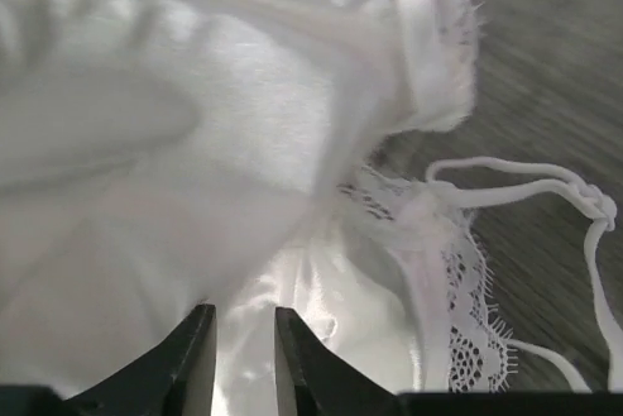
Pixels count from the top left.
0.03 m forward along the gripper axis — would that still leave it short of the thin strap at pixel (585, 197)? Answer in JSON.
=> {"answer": false}
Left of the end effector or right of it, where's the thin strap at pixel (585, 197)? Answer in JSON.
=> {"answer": "right"}
